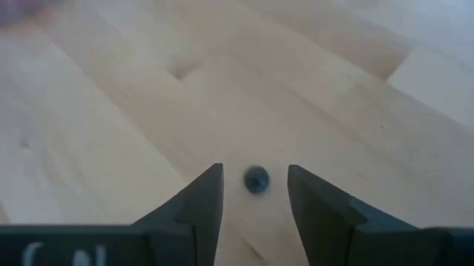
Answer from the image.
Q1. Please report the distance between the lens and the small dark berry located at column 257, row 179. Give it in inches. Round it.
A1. 6

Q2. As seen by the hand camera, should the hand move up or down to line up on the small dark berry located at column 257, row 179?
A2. down

